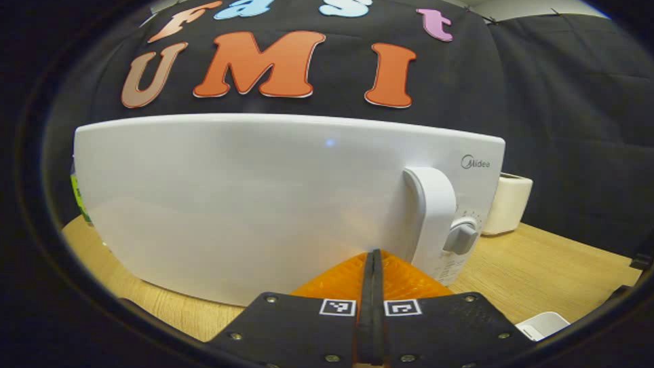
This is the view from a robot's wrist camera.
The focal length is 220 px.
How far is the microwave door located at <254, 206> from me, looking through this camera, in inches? 5.3 in
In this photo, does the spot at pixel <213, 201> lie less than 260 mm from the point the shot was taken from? Yes
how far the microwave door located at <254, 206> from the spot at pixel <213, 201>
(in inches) 1.2 in
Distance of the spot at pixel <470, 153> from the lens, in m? 0.142 m
